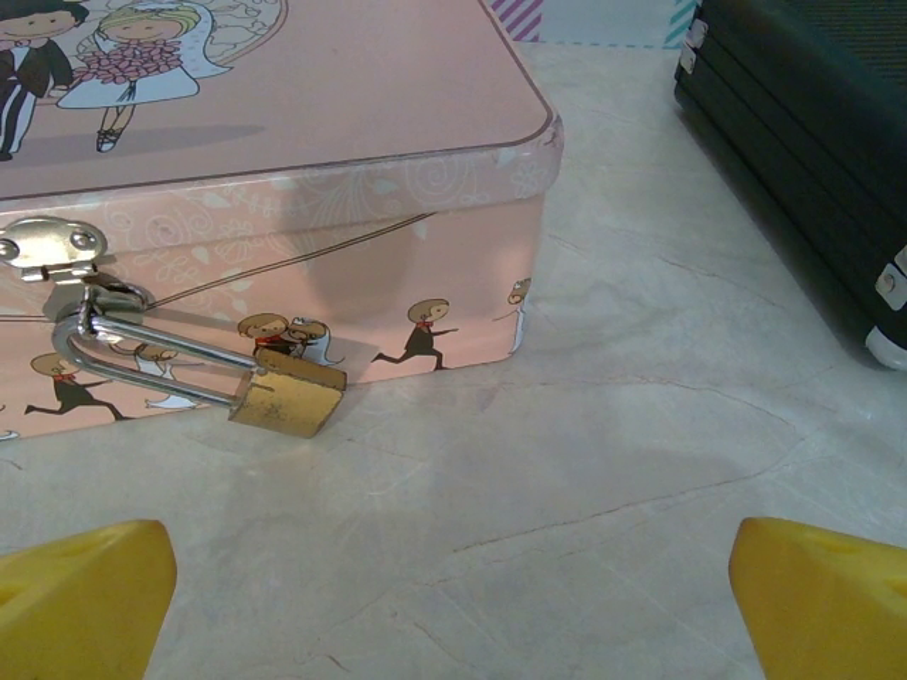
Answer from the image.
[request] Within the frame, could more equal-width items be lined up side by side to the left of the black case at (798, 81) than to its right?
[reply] yes
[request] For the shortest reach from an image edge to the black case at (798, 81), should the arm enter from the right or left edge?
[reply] right
